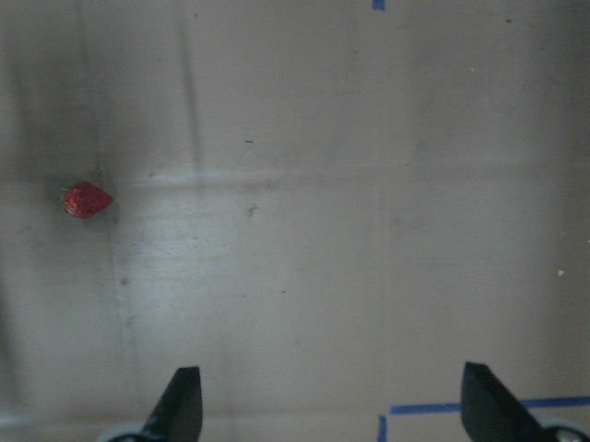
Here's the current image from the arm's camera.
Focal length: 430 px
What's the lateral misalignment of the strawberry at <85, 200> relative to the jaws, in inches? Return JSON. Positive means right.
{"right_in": -7.7}
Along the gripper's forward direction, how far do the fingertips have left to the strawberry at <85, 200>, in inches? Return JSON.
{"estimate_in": 8.3}
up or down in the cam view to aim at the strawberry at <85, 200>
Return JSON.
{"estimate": "up"}
